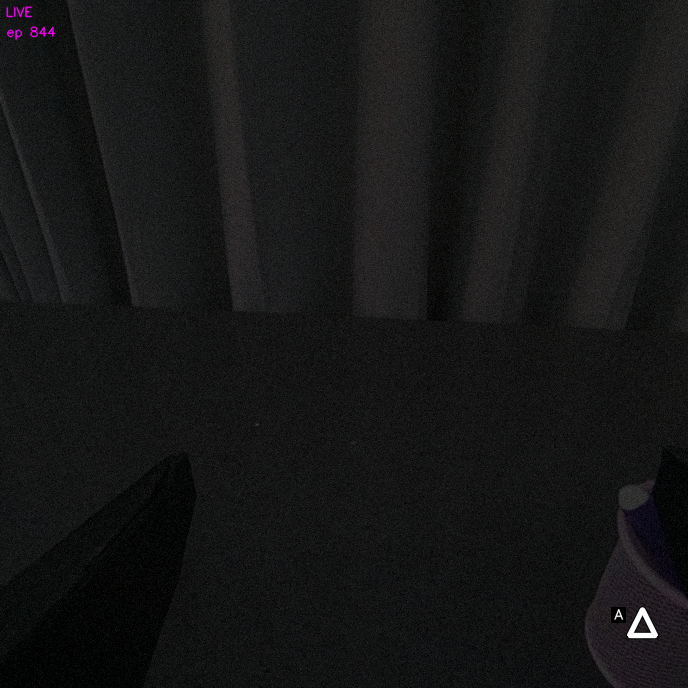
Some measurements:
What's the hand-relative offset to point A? right 13.0 centimetres, then down 18.8 centimetres, then forward 9.9 centimetres
